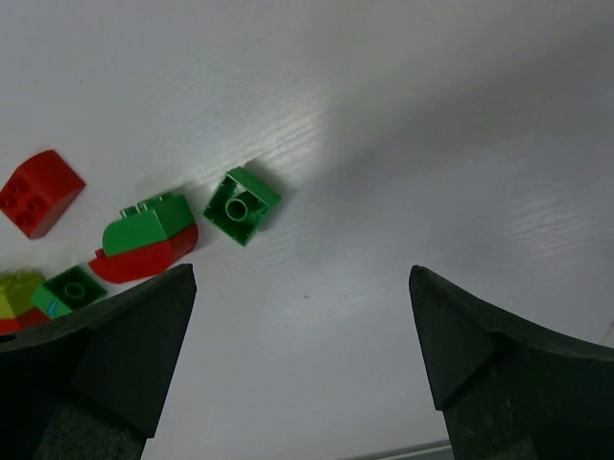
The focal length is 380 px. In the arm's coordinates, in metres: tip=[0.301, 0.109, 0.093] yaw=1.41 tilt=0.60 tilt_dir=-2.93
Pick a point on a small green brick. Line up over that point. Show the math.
Small green brick: at (160, 216)
Where the gripper would land: (339, 219)
Error right in the picture: about -0.096 m
Error up in the picture: about 0.004 m
Picture right, in the arm's axes = (cos(yaw), sin(yaw)) = (cos(1.41), sin(1.41)) = (0.160, 0.987)
Picture up, in the arm's axes = (-sin(yaw), cos(yaw)) = (-0.987, 0.160)
Move = error right * picture right + error up * picture up = -0.096 * (0.160, 0.987) + 0.004 * (-0.987, 0.160) = (-0.019, -0.094) m
Goal = tip + move = (0.301, 0.109) + (-0.019, -0.094) = (0.282, 0.015) m
Distance to move = sqrt((-0.019)^2 + (-0.094)^2) = 0.096 m
Lined up already (within 0.02 m)? 0.096 >= 0.02, so no
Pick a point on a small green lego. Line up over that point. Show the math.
Small green lego: at (242, 203)
Where the gripper would land: (339, 219)
Error right in the picture: about -0.054 m
Error up in the picture: about 0.009 m
Picture right, in the arm's axes = (cos(yaw), sin(yaw)) = (cos(1.41), sin(1.41)) = (0.160, 0.987)
Picture up, in the arm's axes = (-sin(yaw), cos(yaw)) = (-0.987, 0.160)
Move = error right * picture right + error up * picture up = -0.054 * (0.160, 0.987) + 0.009 * (-0.987, 0.160) = (-0.018, -0.052) m
Goal = tip + move = (0.301, 0.109) + (-0.018, -0.052) = (0.283, 0.057) m
Distance to move = sqrt((-0.018)^2 + (-0.052)^2) = 0.055 m
Lined up already (within 0.02 m)? 0.055 >= 0.02, so no
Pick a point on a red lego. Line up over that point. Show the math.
Red lego: at (43, 186)
Where the gripper would land: (339, 219)
Error right in the picture: about -0.187 m
Error up in the picture: about 0.014 m
Picture right, in the arm's axes = (cos(yaw), sin(yaw)) = (cos(1.41), sin(1.41)) = (0.160, 0.987)
Picture up, in the arm's axes = (-sin(yaw), cos(yaw)) = (-0.987, 0.160)
Move = error right * picture right + error up * picture up = -0.187 * (0.160, 0.987) + 0.014 * (-0.987, 0.160) = (-0.044, -0.182) m
Goal = tip + move = (0.301, 0.109) + (-0.044, -0.182) = (0.257, -0.073) m
Distance to move = sqrt((-0.044)^2 + (-0.182)^2) = 0.187 m
Lined up already (within 0.02 m)? 0.187 >= 0.02, so no
